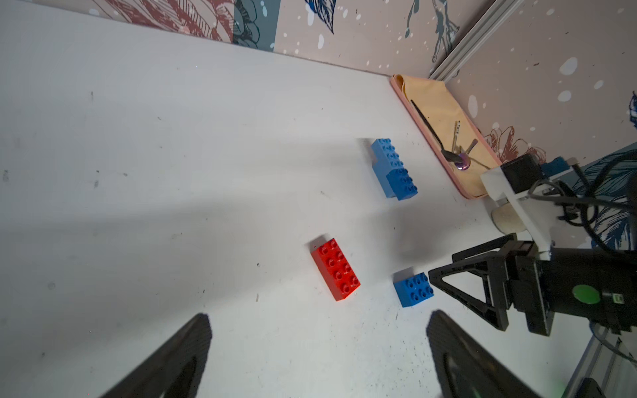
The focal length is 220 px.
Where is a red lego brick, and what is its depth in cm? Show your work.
Position in the image: (339, 275)
Edges: (323, 277), (348, 263)
Apparent size = sqrt((348 - 323)^2 + (277 - 263)^2) = 29 px
Actual size ≈ 3.5 cm
Depth = focal length * actual size / apparent size = 220 * 3.5 / 29 = 26.6 cm
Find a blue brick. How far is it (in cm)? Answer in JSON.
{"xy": [414, 291], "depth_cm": 30.9}
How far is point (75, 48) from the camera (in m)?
0.289
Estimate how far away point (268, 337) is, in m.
0.231
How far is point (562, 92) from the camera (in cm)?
53.5
